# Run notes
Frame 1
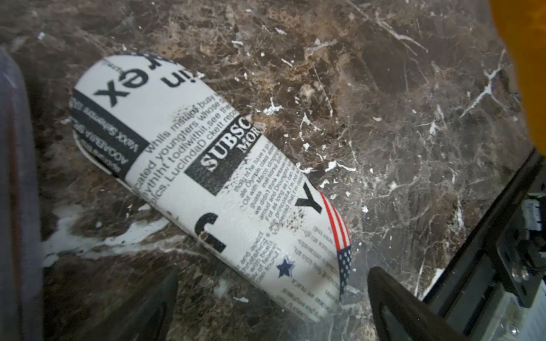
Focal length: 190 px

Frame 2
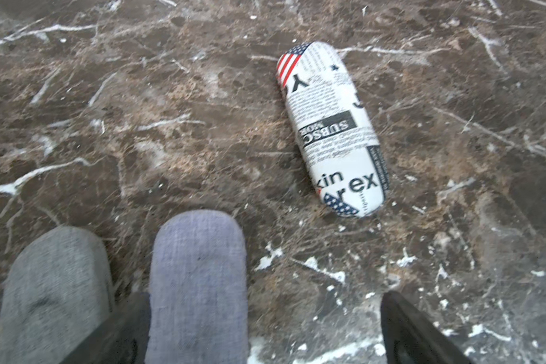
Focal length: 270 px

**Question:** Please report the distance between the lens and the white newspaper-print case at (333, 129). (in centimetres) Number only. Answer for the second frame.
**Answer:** 21.5

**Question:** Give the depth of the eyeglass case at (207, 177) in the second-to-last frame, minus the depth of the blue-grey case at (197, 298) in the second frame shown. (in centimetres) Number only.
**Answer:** -8.1

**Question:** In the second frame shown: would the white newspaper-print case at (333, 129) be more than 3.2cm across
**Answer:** Yes.

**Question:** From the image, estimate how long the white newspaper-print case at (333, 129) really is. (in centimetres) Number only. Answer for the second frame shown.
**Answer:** 15.6

